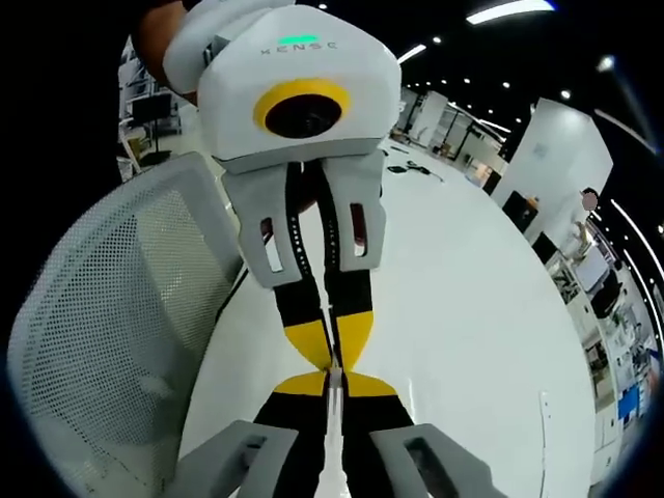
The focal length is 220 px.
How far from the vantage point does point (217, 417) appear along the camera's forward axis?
0.488ft

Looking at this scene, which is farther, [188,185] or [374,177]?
[188,185]

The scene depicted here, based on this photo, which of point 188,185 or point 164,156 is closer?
point 188,185

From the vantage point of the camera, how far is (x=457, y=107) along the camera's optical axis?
396.9 cm

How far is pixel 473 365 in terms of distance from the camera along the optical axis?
0.265 meters

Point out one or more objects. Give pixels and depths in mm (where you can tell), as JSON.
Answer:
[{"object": "mesh chair", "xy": [114, 310]}, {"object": "long table", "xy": [476, 310], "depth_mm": 353}, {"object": "bag", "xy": [331, 441]}]

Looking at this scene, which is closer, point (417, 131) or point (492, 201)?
point (492, 201)

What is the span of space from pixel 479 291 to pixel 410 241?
0.639 feet

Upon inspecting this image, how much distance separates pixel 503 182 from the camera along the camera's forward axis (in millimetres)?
1991

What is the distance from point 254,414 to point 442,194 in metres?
0.893

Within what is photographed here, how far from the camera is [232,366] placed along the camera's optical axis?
0.621ft

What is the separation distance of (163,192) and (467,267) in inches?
22.61

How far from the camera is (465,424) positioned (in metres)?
0.195

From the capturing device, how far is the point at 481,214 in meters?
0.802

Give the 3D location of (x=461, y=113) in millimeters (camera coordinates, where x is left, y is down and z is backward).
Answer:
(-3427, -4097, -4021)

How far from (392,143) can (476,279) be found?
1131mm

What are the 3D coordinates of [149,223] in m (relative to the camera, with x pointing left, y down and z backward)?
(0.191, -0.045, -0.167)

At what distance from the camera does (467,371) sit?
0.255m
